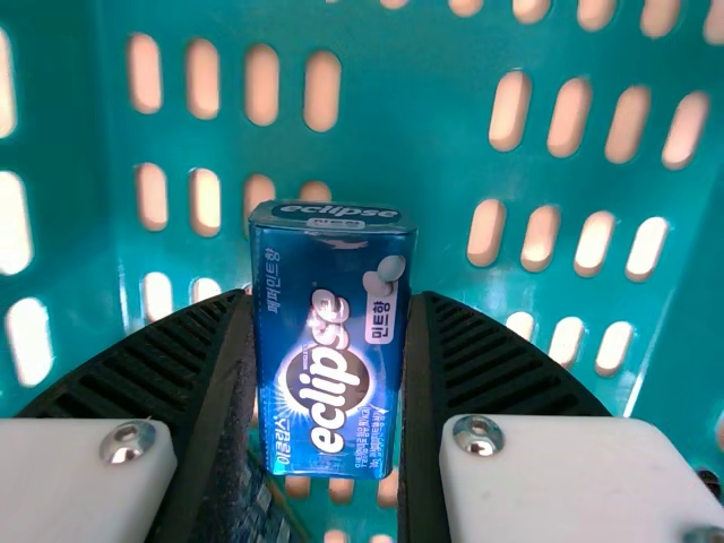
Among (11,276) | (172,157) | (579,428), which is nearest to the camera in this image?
(579,428)

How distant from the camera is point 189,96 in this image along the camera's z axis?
13.3 centimetres

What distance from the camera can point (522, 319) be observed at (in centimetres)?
15.4

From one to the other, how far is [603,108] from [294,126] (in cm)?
9.4

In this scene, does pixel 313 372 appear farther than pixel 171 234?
No

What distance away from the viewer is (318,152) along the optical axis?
13.8cm

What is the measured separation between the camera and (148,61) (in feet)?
0.426

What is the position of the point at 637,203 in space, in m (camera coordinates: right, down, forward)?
(0.088, -0.020, 0.140)

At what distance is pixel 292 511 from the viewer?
0.593ft

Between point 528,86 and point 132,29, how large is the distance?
0.117m

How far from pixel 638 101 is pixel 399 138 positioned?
7.2cm

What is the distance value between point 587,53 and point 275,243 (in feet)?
0.346

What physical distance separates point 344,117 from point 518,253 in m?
0.072

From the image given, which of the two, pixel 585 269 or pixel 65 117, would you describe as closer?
pixel 65 117

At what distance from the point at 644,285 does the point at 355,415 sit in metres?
0.108

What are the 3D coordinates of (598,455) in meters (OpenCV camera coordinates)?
(0.034, 0.027, 0.063)

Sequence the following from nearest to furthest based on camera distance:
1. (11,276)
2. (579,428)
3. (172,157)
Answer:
(579,428)
(11,276)
(172,157)

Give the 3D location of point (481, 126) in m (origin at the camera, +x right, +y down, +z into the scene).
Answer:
(0.036, -0.042, 0.134)

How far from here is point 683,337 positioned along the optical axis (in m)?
0.145

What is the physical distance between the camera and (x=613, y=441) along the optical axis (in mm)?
65

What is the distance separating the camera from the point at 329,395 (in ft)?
0.389

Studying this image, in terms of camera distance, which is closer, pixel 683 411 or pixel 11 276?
pixel 11 276

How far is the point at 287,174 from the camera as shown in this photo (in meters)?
0.140
